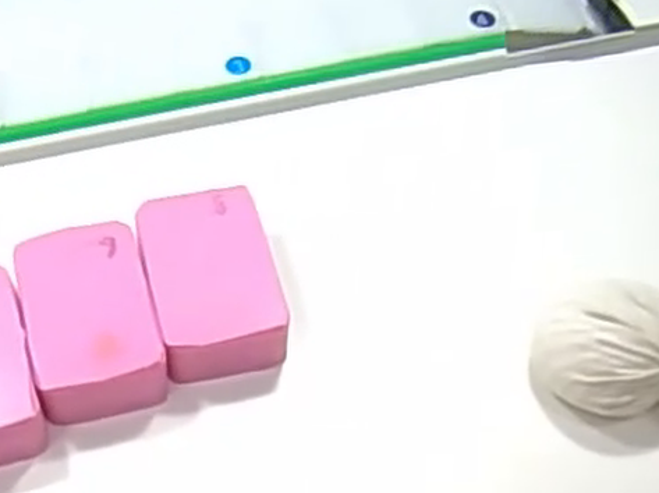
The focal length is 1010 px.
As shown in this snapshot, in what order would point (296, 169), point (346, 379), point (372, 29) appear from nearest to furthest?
1. point (346, 379)
2. point (296, 169)
3. point (372, 29)

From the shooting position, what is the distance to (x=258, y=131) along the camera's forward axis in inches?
17.46

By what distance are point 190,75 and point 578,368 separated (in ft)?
0.699

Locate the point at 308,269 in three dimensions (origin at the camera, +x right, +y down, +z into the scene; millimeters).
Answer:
(-8, 9, 403)

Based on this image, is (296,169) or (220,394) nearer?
(220,394)

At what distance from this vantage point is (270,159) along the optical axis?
1.431 feet

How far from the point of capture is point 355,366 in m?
0.376

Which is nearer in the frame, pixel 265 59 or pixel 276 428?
pixel 276 428

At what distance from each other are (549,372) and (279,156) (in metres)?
0.148

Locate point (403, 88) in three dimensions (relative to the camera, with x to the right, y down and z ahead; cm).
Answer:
(3.1, -6.8, 45.9)

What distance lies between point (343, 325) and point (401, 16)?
16.6cm

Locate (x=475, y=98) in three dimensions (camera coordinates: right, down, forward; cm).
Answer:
(6.2, -6.3, 46.0)

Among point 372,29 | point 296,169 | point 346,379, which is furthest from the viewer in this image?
point 372,29

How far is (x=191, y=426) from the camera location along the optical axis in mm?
350

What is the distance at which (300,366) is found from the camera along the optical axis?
371 millimetres

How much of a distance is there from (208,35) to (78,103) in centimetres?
6.9

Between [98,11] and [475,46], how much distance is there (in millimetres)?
174

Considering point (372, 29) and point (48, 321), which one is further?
point (372, 29)

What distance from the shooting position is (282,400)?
362 mm

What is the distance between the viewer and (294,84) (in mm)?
459

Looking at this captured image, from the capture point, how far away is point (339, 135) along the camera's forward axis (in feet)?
1.460

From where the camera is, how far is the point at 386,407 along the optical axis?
1.198 feet

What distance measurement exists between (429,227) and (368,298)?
0.044m
